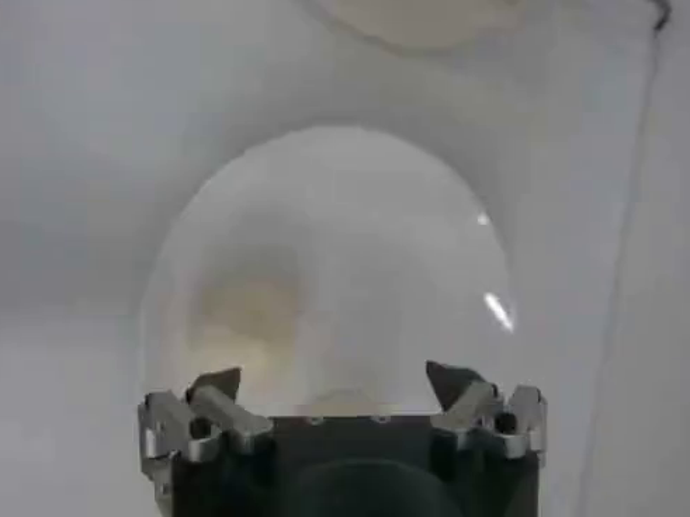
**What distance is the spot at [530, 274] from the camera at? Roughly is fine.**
46 centimetres

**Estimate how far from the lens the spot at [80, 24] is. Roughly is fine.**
30 centimetres

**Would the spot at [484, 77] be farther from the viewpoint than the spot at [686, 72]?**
no

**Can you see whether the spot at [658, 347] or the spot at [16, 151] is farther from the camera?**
the spot at [658, 347]

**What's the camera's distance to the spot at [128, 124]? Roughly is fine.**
31 centimetres

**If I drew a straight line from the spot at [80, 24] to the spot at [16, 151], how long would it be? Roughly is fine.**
10 centimetres

